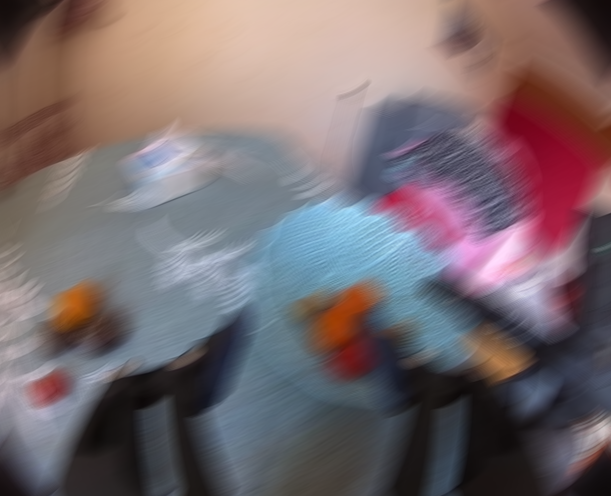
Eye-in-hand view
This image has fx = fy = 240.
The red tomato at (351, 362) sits 15.6 cm from the camera.
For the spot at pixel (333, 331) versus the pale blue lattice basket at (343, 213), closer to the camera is the spot at pixel (333, 331).
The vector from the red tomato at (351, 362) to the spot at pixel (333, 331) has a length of 2.9 cm.
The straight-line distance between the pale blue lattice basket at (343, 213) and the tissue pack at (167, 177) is 24.0 cm.
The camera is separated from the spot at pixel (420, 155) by 124.0 cm.
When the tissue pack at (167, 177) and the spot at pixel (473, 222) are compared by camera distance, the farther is the spot at pixel (473, 222).
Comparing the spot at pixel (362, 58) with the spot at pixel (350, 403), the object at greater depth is the spot at pixel (362, 58).
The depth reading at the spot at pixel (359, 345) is 18.0 cm.
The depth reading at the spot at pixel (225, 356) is 8.1 cm.
